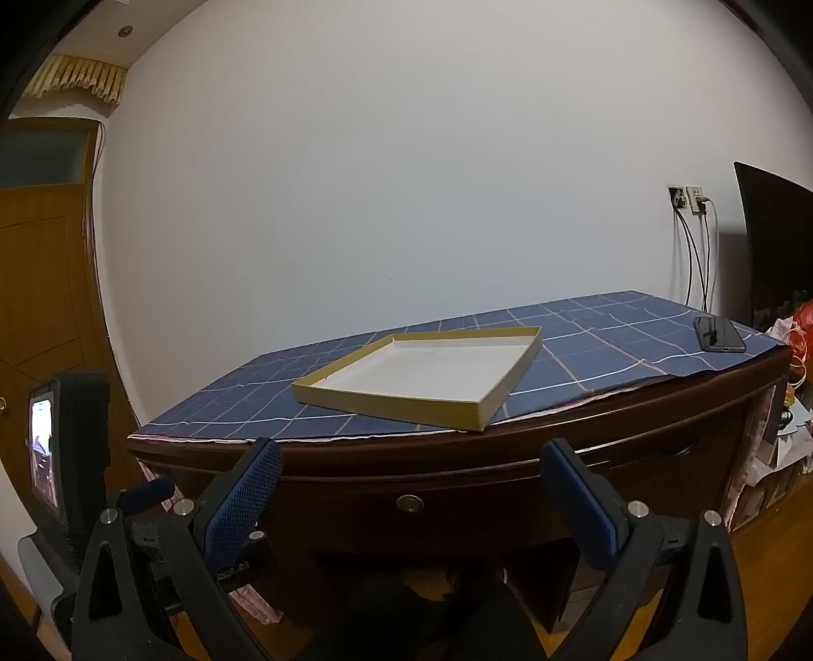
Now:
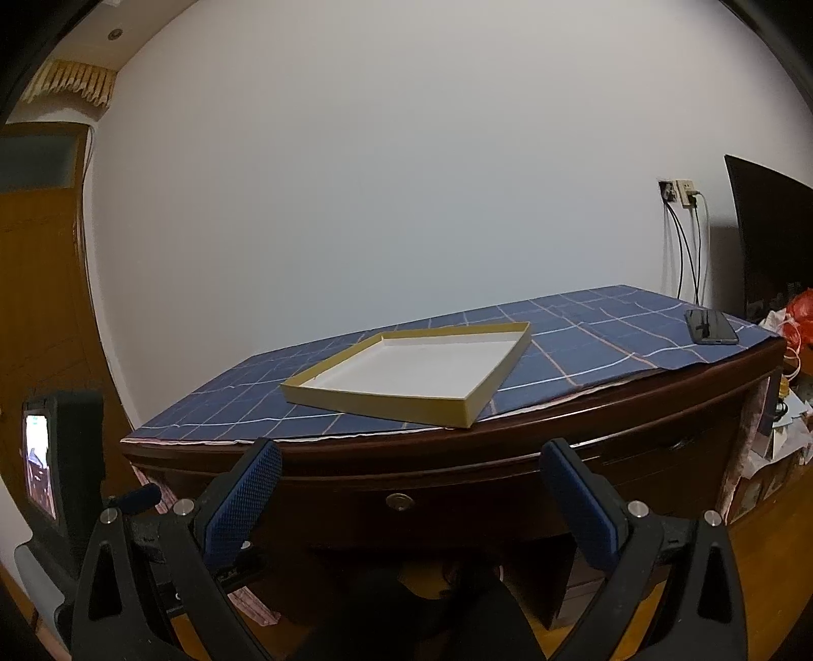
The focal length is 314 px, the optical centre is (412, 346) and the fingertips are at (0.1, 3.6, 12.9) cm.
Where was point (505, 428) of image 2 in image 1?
[517, 432]
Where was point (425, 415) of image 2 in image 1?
[438, 418]
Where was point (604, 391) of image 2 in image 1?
[614, 397]
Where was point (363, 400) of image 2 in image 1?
[375, 401]
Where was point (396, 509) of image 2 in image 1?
[405, 511]
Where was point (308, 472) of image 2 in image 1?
[317, 472]
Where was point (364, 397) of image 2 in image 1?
[376, 398]
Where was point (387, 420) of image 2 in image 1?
[400, 422]
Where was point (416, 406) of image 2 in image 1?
[429, 408]
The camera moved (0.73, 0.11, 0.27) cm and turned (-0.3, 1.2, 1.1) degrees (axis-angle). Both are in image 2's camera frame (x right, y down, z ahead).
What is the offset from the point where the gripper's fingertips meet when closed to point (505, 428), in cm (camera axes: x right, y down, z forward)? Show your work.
In image 1: (517, 432)
Lens distortion: small
With the camera's turn undone = (517, 432) rotated by (0.3, -1.2, -1.1) degrees = (511, 428)
Shift in x = 511 - 505 = 6 px, too small to triangulate
Depth ~ 27.3 cm
Right of the camera ~ 8.6 cm
Down from the camera ~ 7.6 cm
Offset = (right, down, depth) - fingertips = (8.6, 7.6, 27.3) - (0.1, 3.6, 12.9) = (8.5, 4.0, 14.4) cm
Would the fingertips close on that exact spot? no
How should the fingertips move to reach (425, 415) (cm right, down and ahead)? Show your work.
In image 1: (438, 418)
Lens distortion: small
With the camera's turn undone = (438, 418) rotated by (0.3, -1.2, -1.1) degrees = (433, 416)
Shift in x = 433 - 425 = 8 px, too small to triangulate
Depth ~ 29.6 cm
Right of the camera = (x - centre x) * depth / focal length = (425 - 412) * 29.6 / 314 = 1.2 cm
Down from the camera = (y - centre y) * depth / focal length = (415 - 346) * 29.6 / 314 = 6.5 cm
Offset = (right, down, depth) - fingertips = (1.2, 6.5, 29.6) - (0.1, 3.6, 12.9) = (1.1, 2.9, 16.7) cm
Would the fingertips close on that exact spot? no
